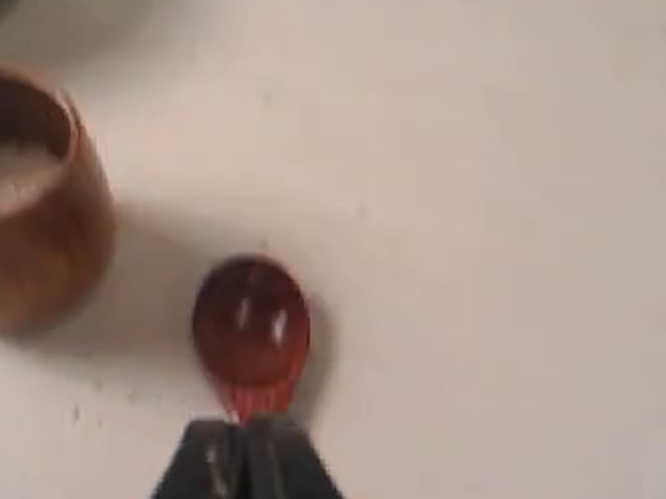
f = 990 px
Depth estimate for the point at [367, 427], please.
0.338m
Does the point at [135, 39] sit beyond the 0.9m mark from the camera? Answer yes or no.
No
the depth at the point at [636, 425]?
0.346m
What is the Euclidean distance between the point at [236, 121] and the point at [367, 427]?
0.143m
distance from camera to the point at [590, 347]?
0.361m
